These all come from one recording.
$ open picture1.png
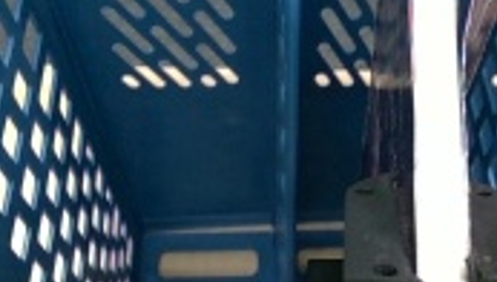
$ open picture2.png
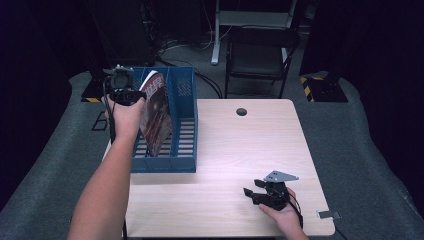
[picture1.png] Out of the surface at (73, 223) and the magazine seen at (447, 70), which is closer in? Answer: Of the surface at (73, 223) and the magazine seen at (447, 70), the one in front from the camera's view is the magazine seen at (447, 70).
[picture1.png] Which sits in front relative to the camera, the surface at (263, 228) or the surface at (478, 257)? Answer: Of the two, the surface at (263, 228) and the surface at (478, 257), the one nearest the camera is the surface at (478, 257).
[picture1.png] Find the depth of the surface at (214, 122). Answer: The surface at (214, 122) sits 31.1 cm from the camera.
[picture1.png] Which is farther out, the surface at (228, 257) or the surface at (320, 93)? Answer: Ranking the surface at (228, 257) and the surface at (320, 93) by depth, the farther comes out as the surface at (228, 257).
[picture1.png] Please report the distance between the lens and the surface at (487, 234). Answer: The surface at (487, 234) sits 8.6 cm from the camera.
